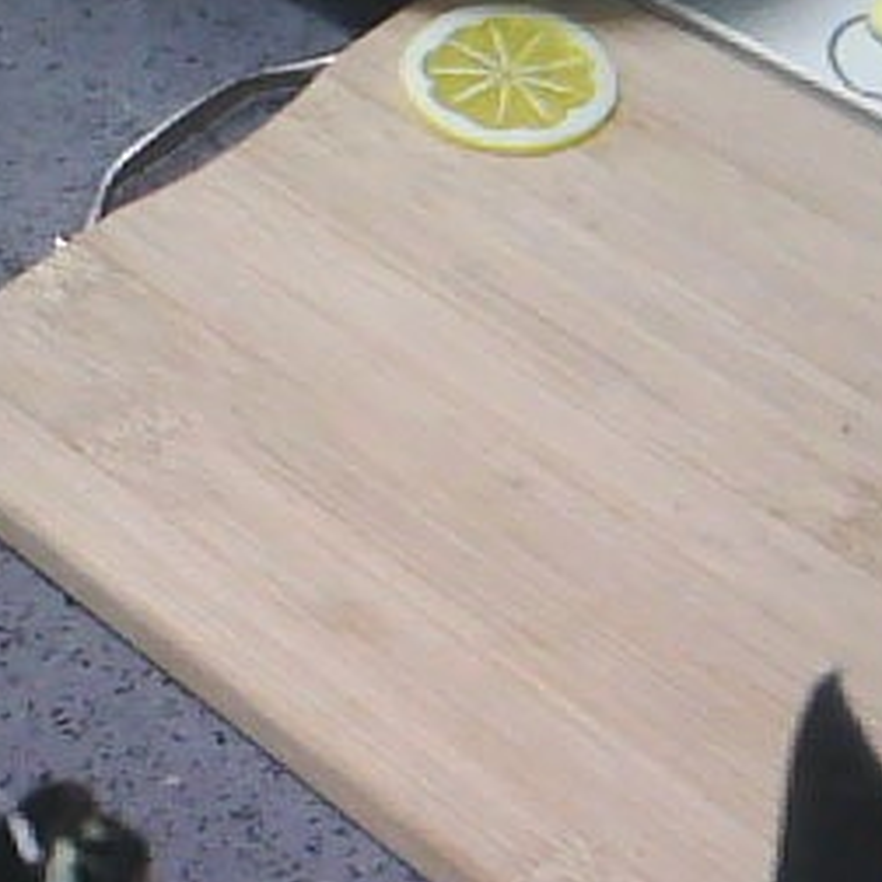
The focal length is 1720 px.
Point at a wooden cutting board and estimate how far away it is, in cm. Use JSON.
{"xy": [502, 481], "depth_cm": 37.5}
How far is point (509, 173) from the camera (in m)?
0.439
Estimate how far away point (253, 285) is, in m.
0.408
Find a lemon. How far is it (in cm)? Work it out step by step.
Position in the image: (509, 78)
Opposite edges: (404, 80), (614, 80)
Size in pixels = 614 - 404 = 210 px
Actual size: about 5.6 cm
Distance = focal length * actual size / size in pixels = 1720 * 5.6 / 210 = 45.9 cm
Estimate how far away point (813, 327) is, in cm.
41.2
